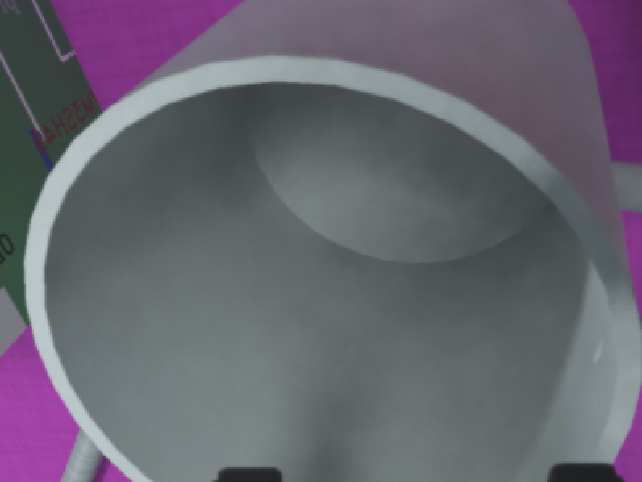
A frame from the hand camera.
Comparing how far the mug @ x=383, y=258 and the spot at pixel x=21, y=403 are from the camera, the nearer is the mug @ x=383, y=258.
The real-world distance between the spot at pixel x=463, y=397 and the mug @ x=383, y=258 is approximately 6.4 cm.
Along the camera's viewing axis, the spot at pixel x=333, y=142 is 20.6 cm out.
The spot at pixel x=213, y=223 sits 18.5 cm from the camera.
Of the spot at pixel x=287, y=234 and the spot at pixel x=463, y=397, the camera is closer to the spot at pixel x=463, y=397.
